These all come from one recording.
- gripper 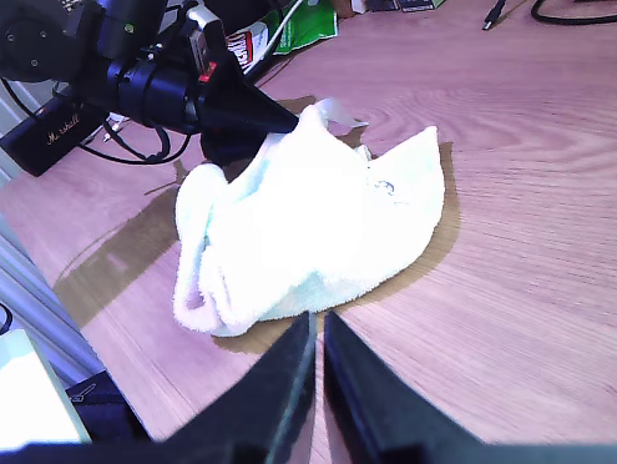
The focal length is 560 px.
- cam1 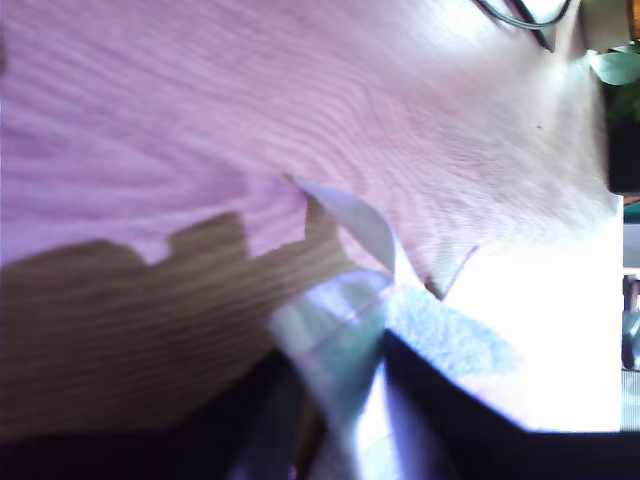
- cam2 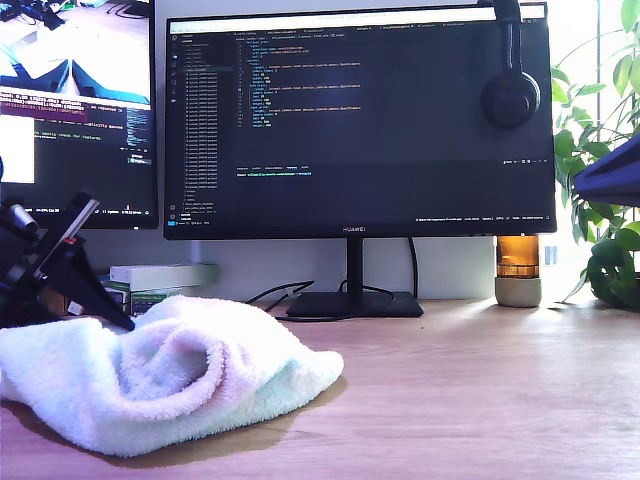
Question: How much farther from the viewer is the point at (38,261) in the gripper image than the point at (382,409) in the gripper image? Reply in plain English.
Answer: How much farther the point at (38,261) in the gripper image is than the point at (382,409) in the gripper image from the camera: 55.0 cm.

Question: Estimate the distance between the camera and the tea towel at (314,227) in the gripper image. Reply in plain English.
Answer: The tea towel at (314,227) in the gripper image appears at a camera distance of 33.7 cm.

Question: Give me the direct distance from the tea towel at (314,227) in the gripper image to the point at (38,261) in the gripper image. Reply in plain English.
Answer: The 3D distance between the tea towel at (314,227) in the gripper image and the point at (38,261) in the gripper image comes to 43.0 cm.

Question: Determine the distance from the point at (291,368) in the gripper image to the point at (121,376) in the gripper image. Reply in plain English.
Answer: Between the point at (291,368) in the gripper image and the point at (121,376) in the gripper image, the distance is 33.2 cm.

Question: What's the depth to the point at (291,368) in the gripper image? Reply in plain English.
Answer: Seen from the camera, the point at (291,368) in the gripper image lies at a depth of 10.1 cm.

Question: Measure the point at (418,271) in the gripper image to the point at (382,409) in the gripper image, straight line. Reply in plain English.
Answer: The point at (418,271) in the gripper image and the point at (382,409) in the gripper image are 23.8 cm apart.

